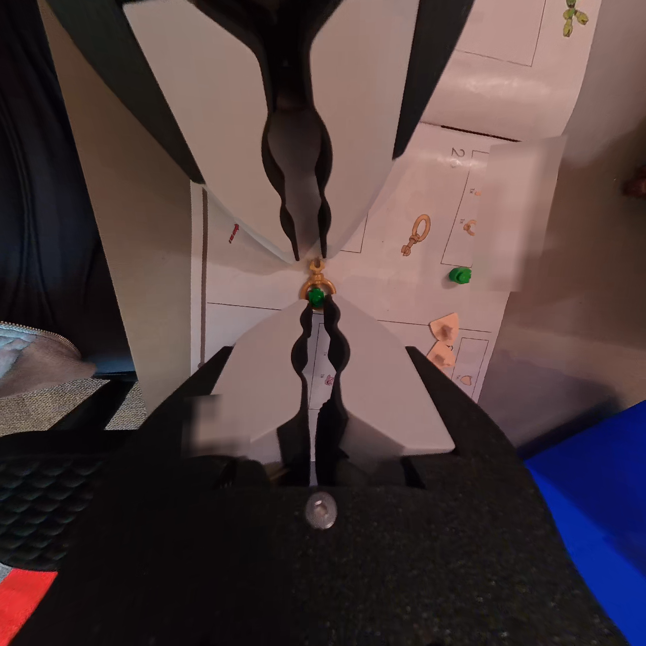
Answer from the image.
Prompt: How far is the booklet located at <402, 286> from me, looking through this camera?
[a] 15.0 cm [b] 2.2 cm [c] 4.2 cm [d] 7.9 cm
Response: a

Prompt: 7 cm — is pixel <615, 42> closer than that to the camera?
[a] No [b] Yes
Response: a

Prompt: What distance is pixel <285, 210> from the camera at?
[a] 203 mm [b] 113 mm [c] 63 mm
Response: b

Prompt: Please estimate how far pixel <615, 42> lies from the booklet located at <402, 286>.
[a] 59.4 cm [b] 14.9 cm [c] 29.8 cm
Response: b

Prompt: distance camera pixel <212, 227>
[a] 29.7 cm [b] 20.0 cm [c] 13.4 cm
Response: c

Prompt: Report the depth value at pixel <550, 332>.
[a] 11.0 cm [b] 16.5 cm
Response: b

